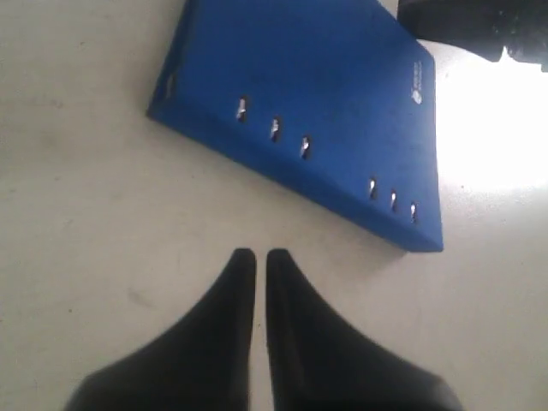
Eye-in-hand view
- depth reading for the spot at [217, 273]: 7 inches
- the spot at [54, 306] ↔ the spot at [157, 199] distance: 2 inches
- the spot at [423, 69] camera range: 11 inches
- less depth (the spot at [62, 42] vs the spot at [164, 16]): the spot at [62, 42]
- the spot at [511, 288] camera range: 13 inches
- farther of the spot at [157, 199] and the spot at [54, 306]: the spot at [157, 199]
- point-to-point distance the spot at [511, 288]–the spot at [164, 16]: 13 inches
